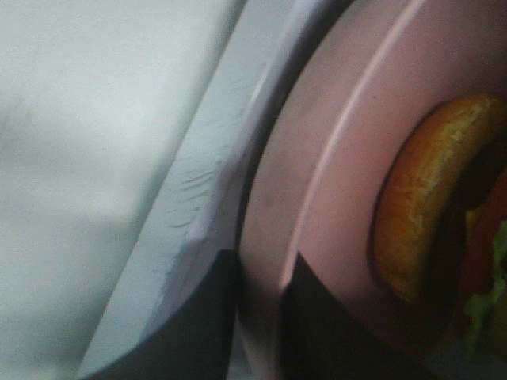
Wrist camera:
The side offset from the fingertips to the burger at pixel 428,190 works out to 3.0 in to the right.
